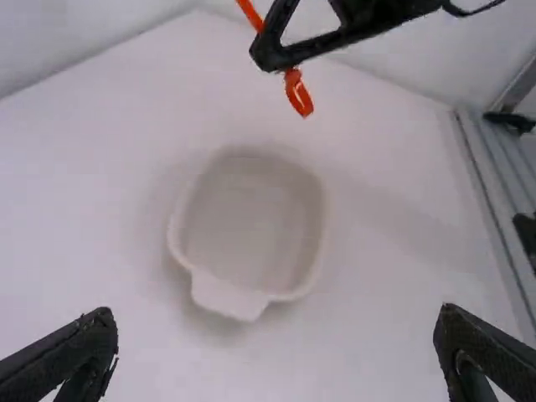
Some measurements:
[INFO] gap fingertips the strap at column 291, row 83 (centimetres): 15
[INFO] end effector to the white shallow rounded-rectangular plastic dish at column 246, row 234 axial (centimetres): 23
